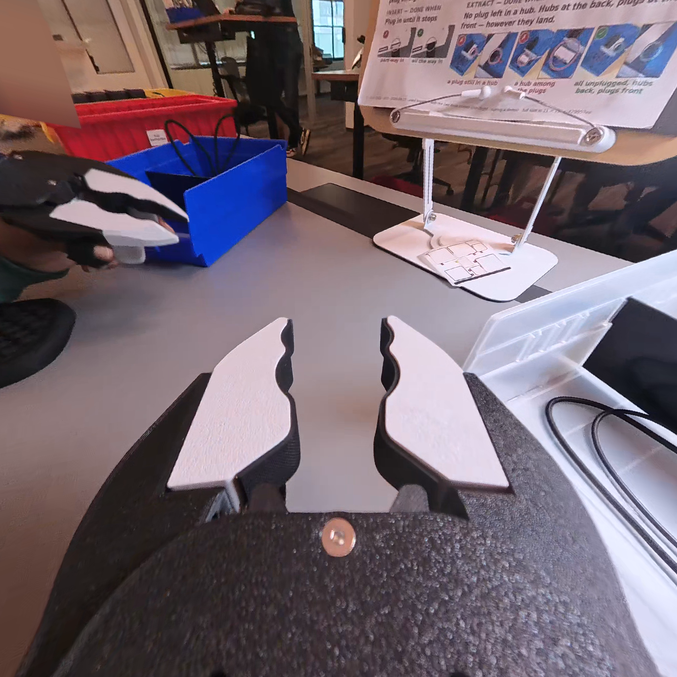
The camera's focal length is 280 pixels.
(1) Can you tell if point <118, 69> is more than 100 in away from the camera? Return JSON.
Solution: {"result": true}
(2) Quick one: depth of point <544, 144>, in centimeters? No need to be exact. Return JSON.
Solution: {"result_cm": 26}
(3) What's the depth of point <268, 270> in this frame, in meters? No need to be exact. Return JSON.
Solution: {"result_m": 0.39}
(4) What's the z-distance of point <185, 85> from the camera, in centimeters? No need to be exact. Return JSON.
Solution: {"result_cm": 448}
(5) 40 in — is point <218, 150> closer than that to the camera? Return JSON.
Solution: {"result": true}
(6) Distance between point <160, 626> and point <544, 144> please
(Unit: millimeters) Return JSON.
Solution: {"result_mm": 379}
